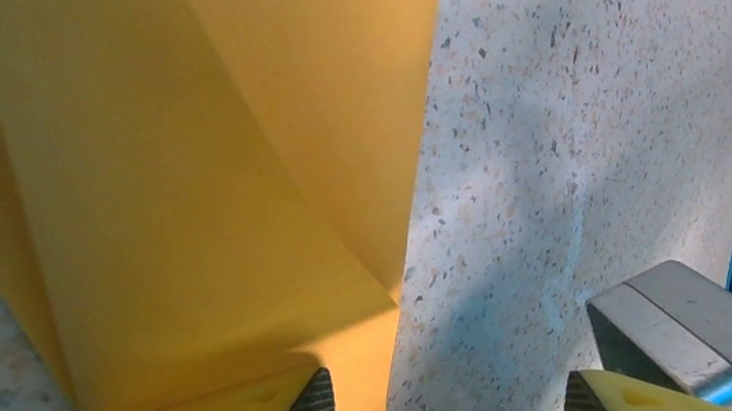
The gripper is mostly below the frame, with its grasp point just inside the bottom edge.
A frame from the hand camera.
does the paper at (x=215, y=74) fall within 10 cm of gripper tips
Yes.

